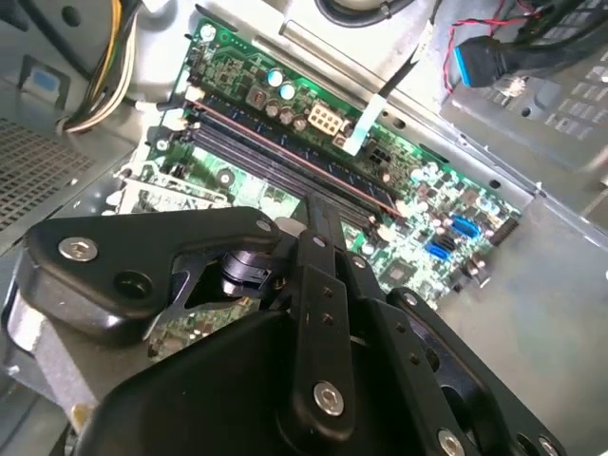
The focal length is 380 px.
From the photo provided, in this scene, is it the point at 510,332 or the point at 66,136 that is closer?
the point at 66,136

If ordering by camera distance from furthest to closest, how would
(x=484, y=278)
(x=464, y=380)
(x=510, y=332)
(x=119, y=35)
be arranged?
1. (x=484, y=278)
2. (x=510, y=332)
3. (x=119, y=35)
4. (x=464, y=380)

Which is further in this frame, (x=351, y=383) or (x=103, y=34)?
(x=103, y=34)

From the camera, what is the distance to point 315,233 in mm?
128

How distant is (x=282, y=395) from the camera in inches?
2.53

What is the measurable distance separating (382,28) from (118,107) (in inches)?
6.55

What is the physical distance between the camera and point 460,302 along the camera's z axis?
0.935 feet

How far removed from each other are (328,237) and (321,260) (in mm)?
23

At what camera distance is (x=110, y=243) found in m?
0.075

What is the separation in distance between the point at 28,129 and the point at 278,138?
13.4cm

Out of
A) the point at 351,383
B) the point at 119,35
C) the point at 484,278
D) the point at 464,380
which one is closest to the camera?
the point at 351,383

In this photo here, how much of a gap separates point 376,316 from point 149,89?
204 mm

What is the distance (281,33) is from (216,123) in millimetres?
64

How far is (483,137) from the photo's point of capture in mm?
185

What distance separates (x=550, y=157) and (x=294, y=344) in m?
0.124

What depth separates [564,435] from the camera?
17.3cm

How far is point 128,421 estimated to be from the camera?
2.04 inches

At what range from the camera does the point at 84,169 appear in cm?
19.6

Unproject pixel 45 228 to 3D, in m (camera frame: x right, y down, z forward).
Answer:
(-0.049, 0.000, 0.070)

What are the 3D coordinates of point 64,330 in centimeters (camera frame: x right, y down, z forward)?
(-4.2, 1.8, 6.5)

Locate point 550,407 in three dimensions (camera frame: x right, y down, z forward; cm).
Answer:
(12.8, 9.3, 19.2)

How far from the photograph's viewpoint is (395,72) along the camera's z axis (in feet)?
0.687

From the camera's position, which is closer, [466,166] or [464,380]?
[464,380]
